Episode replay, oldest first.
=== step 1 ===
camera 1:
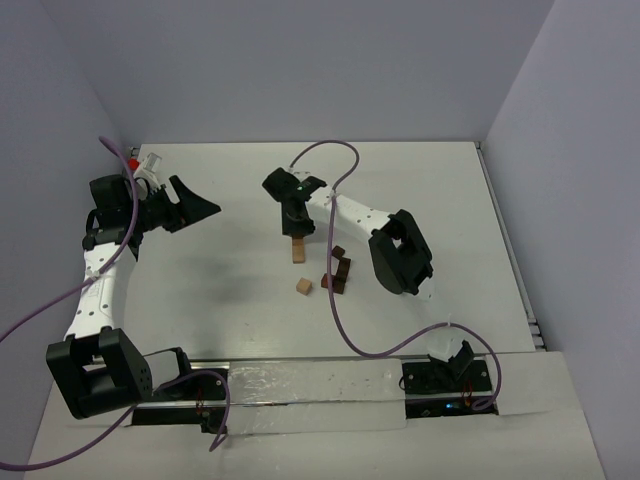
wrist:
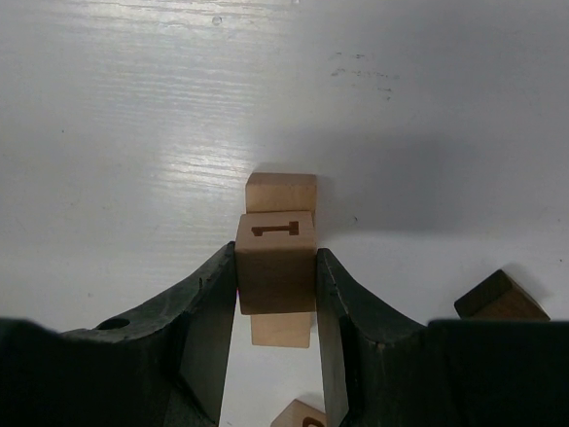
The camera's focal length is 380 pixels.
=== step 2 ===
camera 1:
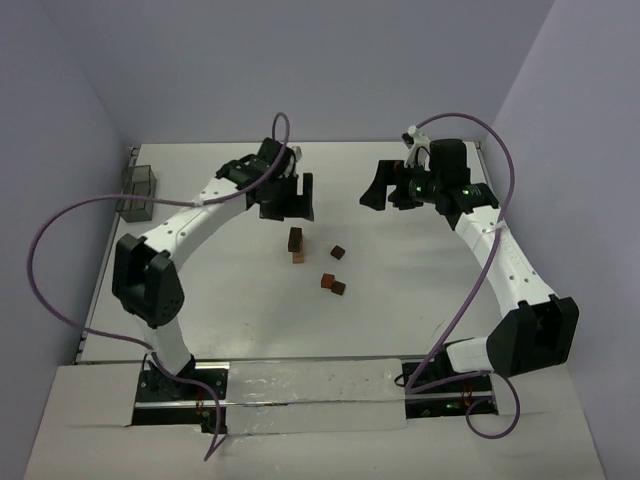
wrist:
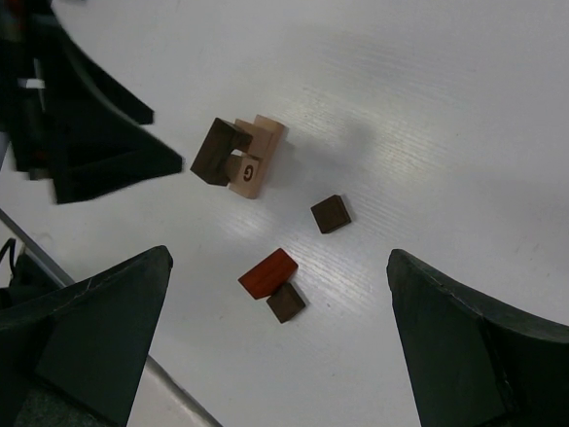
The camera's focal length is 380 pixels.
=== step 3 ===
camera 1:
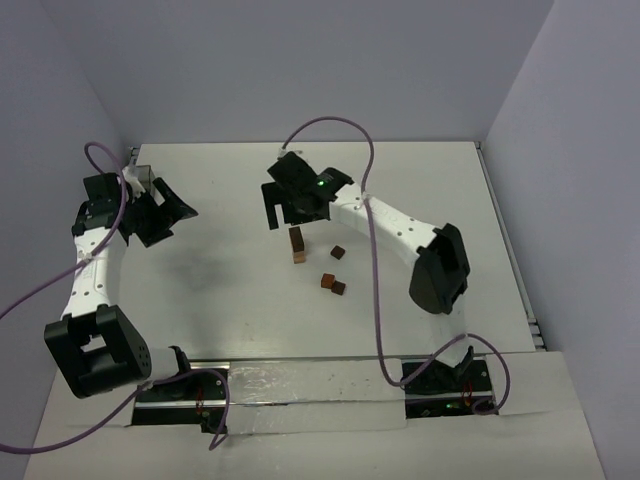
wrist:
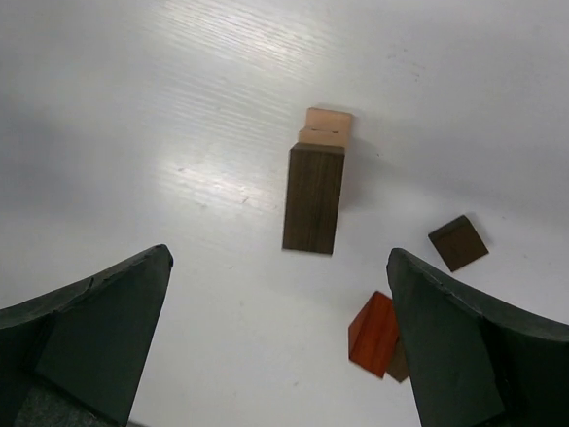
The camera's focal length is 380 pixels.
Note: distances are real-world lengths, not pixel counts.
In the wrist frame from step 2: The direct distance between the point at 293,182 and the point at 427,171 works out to 138 mm.
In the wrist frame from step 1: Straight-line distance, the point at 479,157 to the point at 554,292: 86 mm.
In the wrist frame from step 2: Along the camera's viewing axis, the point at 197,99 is 481 mm out.
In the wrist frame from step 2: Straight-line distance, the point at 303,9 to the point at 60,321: 418 mm.
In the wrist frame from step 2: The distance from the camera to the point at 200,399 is 461 mm.
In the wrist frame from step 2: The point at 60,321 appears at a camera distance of 82 mm.
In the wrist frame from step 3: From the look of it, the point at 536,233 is 271 mm from the camera.
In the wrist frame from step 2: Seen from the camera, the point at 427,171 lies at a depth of 345 mm.
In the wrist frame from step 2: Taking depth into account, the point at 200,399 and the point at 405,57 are 442 mm apart.
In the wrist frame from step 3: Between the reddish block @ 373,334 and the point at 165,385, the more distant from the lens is the point at 165,385.
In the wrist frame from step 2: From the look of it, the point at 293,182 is 411 mm from the camera.
